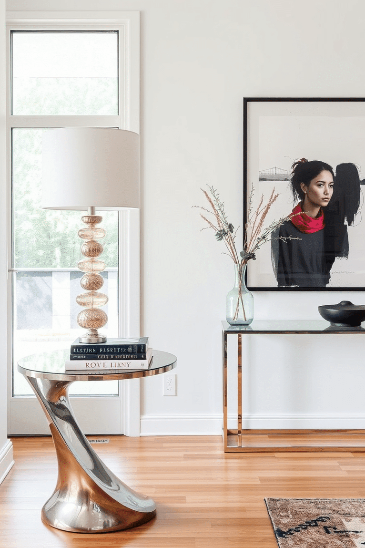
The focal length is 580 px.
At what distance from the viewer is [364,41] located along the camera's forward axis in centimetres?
340

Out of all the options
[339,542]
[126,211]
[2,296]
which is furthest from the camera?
[126,211]

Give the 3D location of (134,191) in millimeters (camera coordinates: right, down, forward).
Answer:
(-191, -326, 2312)

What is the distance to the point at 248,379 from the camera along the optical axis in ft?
11.3

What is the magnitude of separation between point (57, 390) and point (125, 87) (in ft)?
6.51

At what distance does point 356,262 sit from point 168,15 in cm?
181

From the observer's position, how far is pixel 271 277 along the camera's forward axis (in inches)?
135

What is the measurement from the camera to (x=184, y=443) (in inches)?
130

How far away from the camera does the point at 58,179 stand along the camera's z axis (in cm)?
222

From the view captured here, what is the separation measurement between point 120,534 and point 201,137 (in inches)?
86.9

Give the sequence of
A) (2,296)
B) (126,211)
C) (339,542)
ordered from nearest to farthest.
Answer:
(339,542) → (2,296) → (126,211)

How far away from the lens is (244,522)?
2.28 metres

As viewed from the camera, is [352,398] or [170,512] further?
[352,398]

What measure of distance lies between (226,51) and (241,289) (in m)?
1.40

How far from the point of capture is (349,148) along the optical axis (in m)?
3.40

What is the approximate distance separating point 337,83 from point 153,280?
158cm

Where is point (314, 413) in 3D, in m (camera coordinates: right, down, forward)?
(0.79, 0.84, 3.46)

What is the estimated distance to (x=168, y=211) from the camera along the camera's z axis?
11.3ft

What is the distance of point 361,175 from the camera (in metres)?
3.40

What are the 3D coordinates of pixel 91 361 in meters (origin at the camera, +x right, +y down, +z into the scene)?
(-0.33, 0.32, 2.10)

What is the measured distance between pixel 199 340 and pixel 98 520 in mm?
1439

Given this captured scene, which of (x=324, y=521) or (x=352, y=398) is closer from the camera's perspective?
(x=324, y=521)

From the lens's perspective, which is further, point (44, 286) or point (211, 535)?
point (44, 286)
